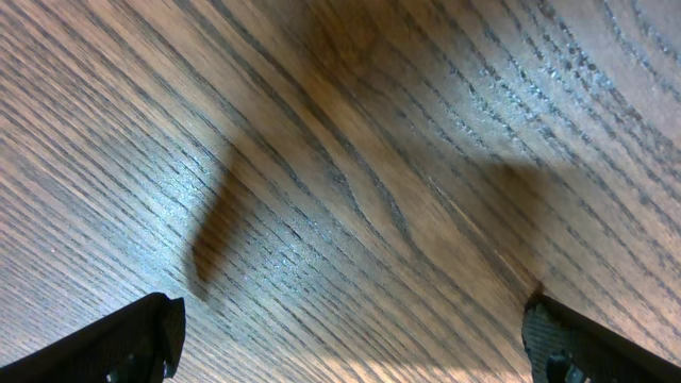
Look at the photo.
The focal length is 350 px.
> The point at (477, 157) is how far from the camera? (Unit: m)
0.080 m
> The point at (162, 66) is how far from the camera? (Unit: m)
0.077 m
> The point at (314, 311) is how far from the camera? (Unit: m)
0.104 m
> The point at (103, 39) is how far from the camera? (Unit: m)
0.075 m
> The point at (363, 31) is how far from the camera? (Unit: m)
0.071 m
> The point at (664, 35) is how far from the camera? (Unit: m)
0.067 m
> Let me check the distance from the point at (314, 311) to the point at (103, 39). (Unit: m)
0.087 m
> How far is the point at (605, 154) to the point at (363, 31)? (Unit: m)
0.061 m
